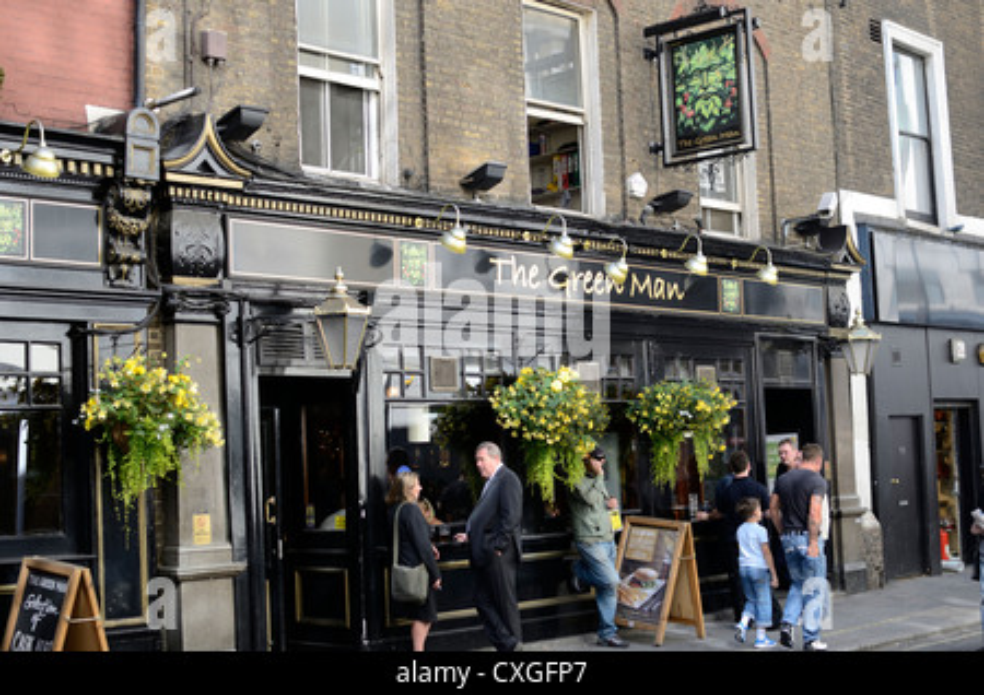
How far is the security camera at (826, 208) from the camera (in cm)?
1501.6
